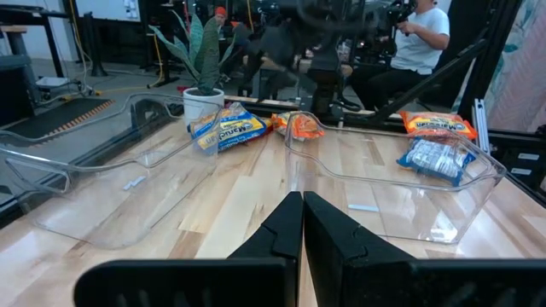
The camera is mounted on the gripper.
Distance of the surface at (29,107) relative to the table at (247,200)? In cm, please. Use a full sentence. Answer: The actual distance between the table at (247,200) and the surface at (29,107) is close to 330 centimetres.
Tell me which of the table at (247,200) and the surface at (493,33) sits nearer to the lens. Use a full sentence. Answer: Looking at the table at (247,200) and the surface at (493,33), what sits nearer the lens is the table at (247,200).
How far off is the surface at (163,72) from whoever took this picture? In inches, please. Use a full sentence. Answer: The camera is separated from the surface at (163,72) by 151 inches.
